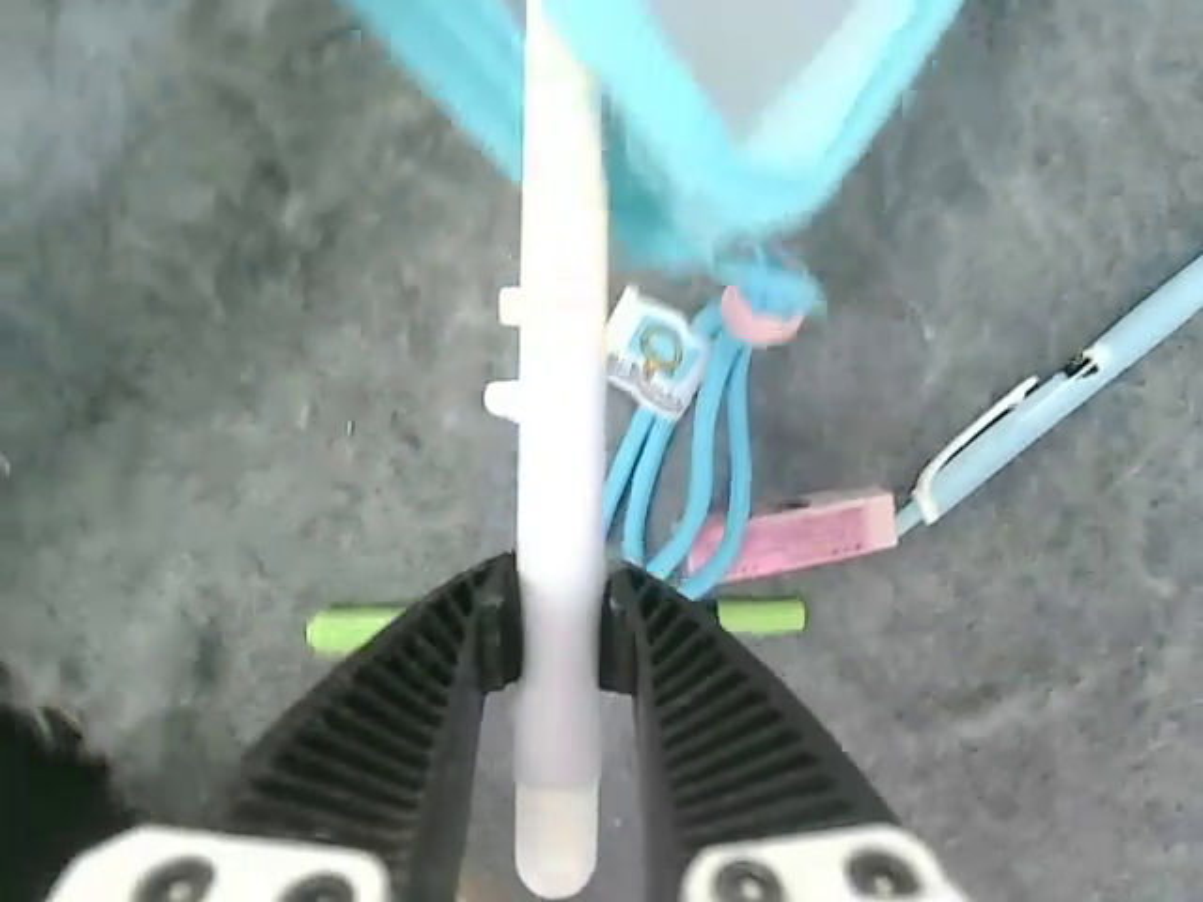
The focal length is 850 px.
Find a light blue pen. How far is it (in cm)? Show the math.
Pixel: (1038, 403)
Edges: (1035, 376), (1066, 415)
Size in the image = √((1066 − 1035)² + (415 − 376)²) = 50 px
True size ≈ 1.4 cm
Distance = focal length × true size / size in the image = 850 × 1.4 / 50 = 23.8 cm
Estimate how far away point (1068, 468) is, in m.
0.246
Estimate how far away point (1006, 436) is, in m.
0.242
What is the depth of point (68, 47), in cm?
20.8
